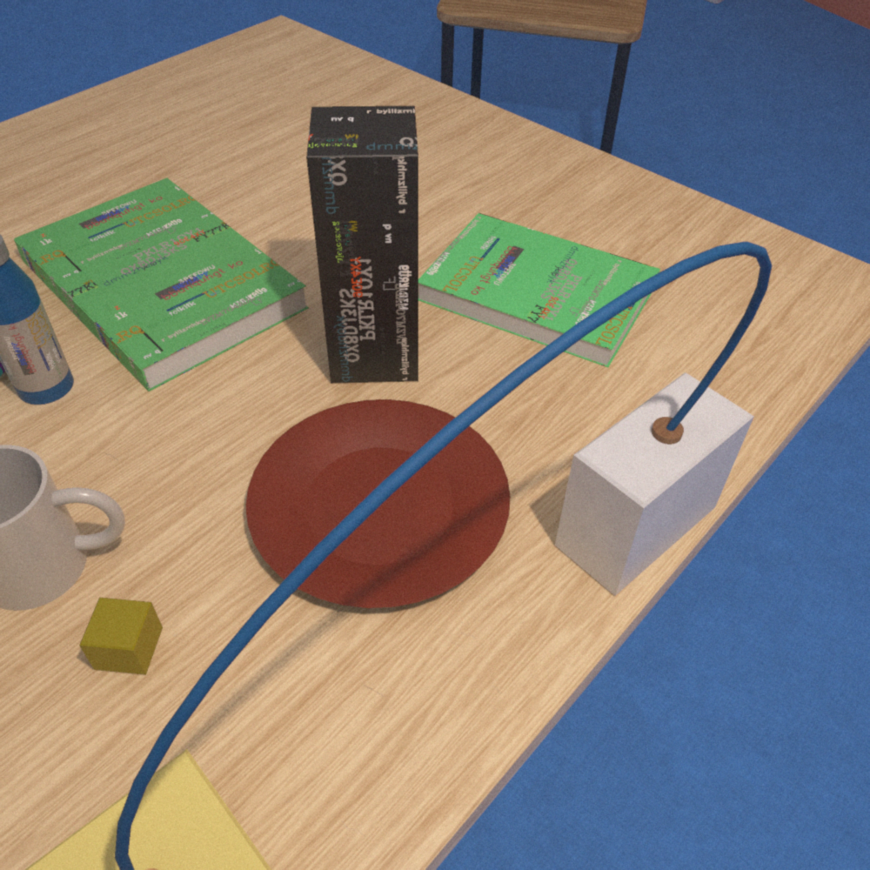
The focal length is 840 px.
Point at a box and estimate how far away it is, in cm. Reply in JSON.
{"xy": [366, 238], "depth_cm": 60.0}
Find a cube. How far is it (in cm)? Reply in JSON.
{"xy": [122, 636], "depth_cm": 50.7}
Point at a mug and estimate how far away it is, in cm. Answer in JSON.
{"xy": [43, 532], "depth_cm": 52.4}
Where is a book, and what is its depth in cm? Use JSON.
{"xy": [534, 285], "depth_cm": 76.3}
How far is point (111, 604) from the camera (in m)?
0.522
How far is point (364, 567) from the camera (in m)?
0.575
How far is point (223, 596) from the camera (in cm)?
56.5
